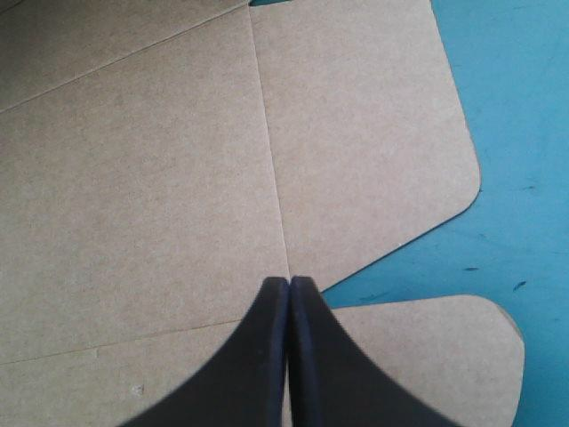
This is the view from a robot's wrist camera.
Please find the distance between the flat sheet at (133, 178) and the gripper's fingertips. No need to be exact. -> roughly 18 cm
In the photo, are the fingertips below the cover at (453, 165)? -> yes
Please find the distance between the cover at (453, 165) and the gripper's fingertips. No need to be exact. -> roughly 12 cm
